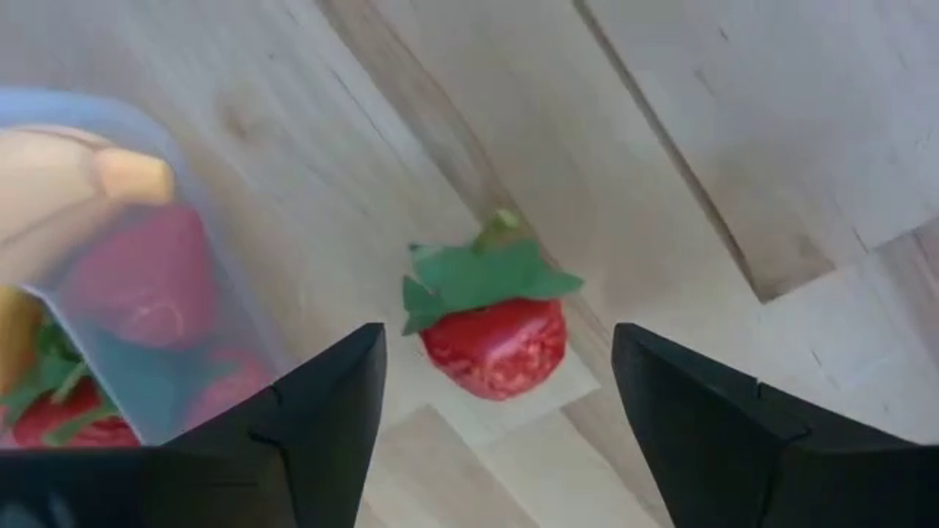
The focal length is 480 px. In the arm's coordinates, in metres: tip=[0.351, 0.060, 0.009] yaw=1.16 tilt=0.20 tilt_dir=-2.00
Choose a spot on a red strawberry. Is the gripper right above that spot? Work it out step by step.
Red strawberry: pixel (492, 349)
Where the gripper would land: (515, 344)
Offset right in the image ≈ -0.003 m
Offset up in the image ≈ 0.005 m
Image right, in the arm's axes = (cos(yaw), sin(yaw)) = (cos(1.16), sin(1.16)) = (0.399, 0.917)
Image up, in the arm's axes = (-sin(yaw), cos(yaw)) = (-0.917, 0.399)
Move = offset right × image right + offset up × image up = -0.003 × (0.399, 0.917) + 0.005 × (-0.917, 0.399) = (-0.006, -0.001) m
New position = tip + move = (0.351, 0.060) + (-0.006, -0.001) = (0.345, 0.059) m
Length of the move = √((-0.006)² + (-0.001)²) = 0.006 m
Lined up (within 0.02 m)? 0.006 < 0.02, so yes
